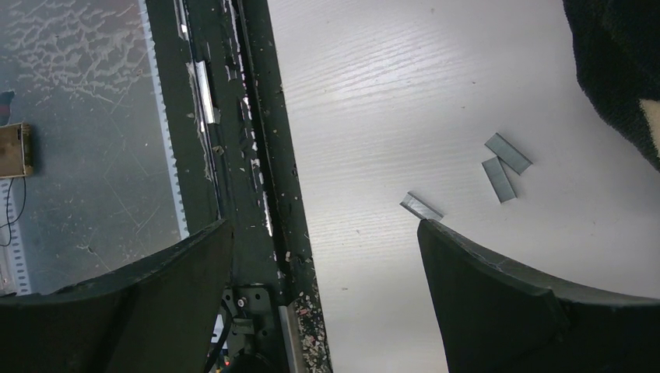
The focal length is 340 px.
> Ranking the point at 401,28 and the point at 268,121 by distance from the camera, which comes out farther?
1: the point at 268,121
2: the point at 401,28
1: the point at 268,121
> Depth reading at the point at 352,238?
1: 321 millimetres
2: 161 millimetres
1: 321 millimetres
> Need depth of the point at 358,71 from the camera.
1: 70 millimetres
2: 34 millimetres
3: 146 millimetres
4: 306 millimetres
4: 306 millimetres
